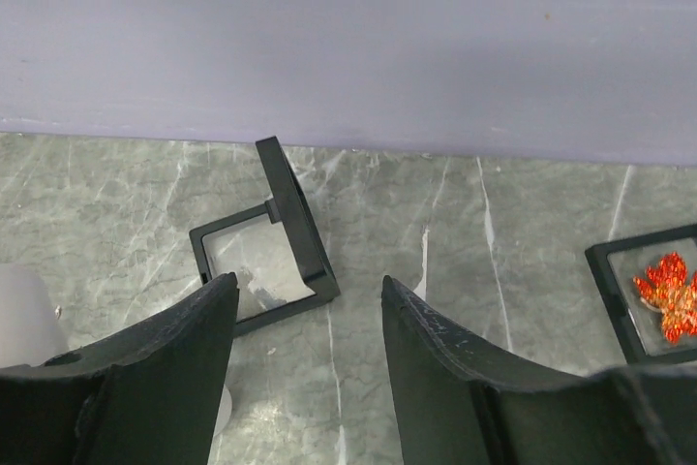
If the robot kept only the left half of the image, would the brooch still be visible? No
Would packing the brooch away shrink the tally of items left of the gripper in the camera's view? No
